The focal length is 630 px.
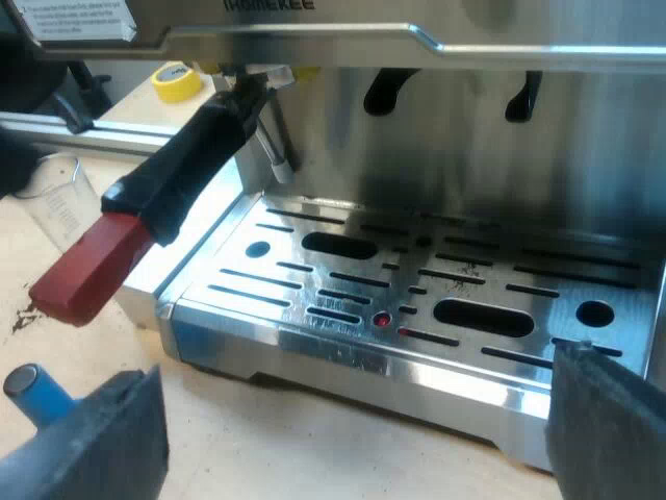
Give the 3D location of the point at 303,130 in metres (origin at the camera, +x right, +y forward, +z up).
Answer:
(-0.026, 0.426, 0.088)

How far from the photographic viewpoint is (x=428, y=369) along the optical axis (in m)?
0.338

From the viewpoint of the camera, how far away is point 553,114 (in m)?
0.337

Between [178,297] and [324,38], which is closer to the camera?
[324,38]

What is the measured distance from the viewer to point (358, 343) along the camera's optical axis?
36.0 cm

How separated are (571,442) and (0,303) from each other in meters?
0.564

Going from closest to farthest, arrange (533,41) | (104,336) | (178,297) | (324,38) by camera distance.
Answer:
(533,41), (324,38), (178,297), (104,336)

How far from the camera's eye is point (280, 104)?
0.419 meters

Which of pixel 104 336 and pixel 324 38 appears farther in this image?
pixel 104 336

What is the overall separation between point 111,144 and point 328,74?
0.390m

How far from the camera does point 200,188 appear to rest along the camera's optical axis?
29.7 centimetres

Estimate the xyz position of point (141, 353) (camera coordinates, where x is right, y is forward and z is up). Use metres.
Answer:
(-0.149, 0.473, -0.068)

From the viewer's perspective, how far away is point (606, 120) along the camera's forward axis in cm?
32.7

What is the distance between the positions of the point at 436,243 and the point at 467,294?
49mm

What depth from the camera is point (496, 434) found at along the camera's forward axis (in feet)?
1.086

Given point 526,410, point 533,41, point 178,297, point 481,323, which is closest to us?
point 533,41

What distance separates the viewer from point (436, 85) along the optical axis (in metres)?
0.358

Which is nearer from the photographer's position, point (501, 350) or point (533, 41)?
point (533, 41)

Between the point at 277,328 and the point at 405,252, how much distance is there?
0.095 metres

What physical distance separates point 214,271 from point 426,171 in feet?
0.518

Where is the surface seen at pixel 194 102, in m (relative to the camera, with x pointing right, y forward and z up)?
(-0.172, 0.742, 0.185)

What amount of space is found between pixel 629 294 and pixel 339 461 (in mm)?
186

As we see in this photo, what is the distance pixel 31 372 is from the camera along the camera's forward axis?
38.2 centimetres
